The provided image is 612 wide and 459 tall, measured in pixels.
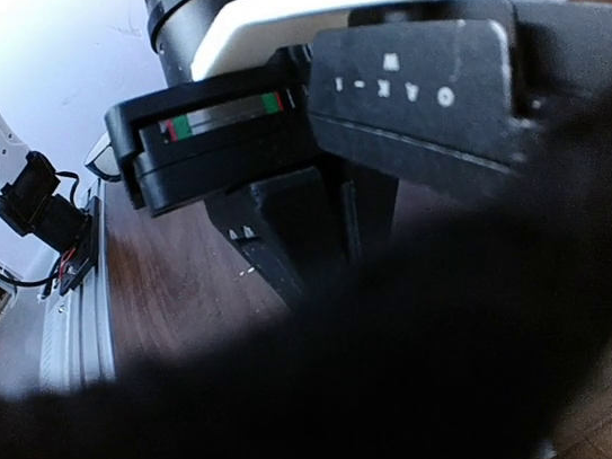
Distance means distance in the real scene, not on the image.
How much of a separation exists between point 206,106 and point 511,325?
0.12 m

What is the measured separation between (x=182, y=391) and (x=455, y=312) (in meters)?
0.15

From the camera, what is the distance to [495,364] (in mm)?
110

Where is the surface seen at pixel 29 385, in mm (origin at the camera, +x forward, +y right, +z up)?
(323, -309, -168)

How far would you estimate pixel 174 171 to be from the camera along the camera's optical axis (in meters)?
0.08

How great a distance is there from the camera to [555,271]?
0.12 metres

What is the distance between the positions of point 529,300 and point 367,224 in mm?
64

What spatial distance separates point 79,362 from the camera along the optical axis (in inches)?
10.91

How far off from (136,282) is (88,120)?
1.455 ft

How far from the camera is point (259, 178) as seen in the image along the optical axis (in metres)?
0.09

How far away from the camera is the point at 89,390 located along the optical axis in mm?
242

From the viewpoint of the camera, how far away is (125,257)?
33.8cm

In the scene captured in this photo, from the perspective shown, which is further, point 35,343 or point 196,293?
point 35,343

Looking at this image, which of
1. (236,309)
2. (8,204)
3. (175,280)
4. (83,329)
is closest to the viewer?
(236,309)

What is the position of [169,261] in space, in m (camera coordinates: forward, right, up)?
(0.279, -0.104, -0.024)

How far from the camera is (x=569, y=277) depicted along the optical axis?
11.0 centimetres

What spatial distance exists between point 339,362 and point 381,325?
22mm

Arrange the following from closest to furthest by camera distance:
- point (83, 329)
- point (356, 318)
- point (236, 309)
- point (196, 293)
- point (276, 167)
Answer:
point (276, 167), point (356, 318), point (236, 309), point (196, 293), point (83, 329)

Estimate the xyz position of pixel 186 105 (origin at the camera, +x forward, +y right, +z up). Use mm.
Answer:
(86, -29, 30)

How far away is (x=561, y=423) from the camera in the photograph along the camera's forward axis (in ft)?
0.28

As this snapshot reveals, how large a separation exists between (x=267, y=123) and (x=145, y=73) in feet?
2.02

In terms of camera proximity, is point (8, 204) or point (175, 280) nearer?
point (175, 280)

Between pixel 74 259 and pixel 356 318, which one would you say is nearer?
pixel 356 318
